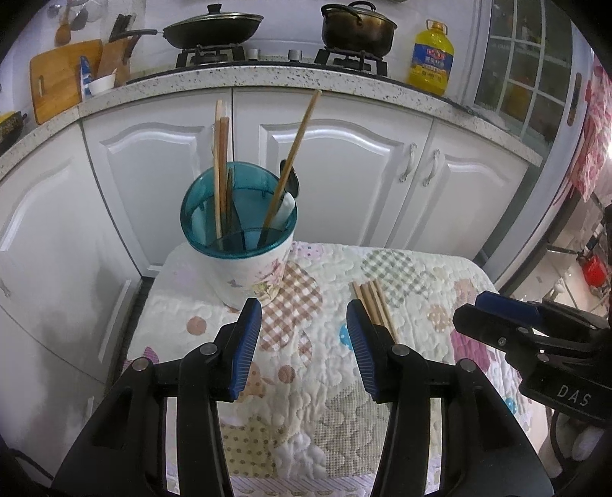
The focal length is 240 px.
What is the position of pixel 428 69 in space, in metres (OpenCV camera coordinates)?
(0.486, -0.699, 0.610)

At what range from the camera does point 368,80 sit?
352mm

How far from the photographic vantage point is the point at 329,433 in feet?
0.611

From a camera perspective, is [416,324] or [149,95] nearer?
[416,324]

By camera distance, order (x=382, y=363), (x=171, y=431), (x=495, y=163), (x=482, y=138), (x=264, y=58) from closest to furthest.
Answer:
(x=382, y=363), (x=171, y=431), (x=482, y=138), (x=495, y=163), (x=264, y=58)

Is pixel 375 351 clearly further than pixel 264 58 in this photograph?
No

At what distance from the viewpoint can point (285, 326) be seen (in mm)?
274

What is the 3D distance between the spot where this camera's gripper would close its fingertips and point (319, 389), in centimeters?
14.9

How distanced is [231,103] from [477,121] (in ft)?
1.841

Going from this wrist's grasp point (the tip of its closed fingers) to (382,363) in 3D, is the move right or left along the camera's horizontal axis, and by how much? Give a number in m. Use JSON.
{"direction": "right", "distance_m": 0.029}

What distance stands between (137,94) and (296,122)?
1.199ft

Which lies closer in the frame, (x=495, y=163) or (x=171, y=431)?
(x=171, y=431)

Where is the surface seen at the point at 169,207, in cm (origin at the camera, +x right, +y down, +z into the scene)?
(-37.6, -11.8, 58.2)

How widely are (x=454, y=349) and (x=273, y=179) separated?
332mm

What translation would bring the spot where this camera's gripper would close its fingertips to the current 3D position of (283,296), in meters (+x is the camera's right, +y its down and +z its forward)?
(-0.026, 0.027, 0.177)

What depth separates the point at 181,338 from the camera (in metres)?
0.244

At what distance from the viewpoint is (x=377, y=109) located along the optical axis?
16.30 inches

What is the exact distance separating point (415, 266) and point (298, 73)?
406 millimetres

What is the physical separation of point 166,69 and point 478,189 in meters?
1.291

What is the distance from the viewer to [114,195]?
1.731 feet

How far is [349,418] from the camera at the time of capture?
20.0cm

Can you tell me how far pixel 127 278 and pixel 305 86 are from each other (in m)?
0.853

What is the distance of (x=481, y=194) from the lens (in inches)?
22.11

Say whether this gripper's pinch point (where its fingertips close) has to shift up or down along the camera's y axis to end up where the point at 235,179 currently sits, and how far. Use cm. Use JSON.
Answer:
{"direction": "up", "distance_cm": 11.9}

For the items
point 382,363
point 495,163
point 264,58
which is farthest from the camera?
point 264,58

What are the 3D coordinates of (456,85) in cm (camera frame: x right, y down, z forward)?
(74.3, -79.4, 74.0)

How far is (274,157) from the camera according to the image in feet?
1.645
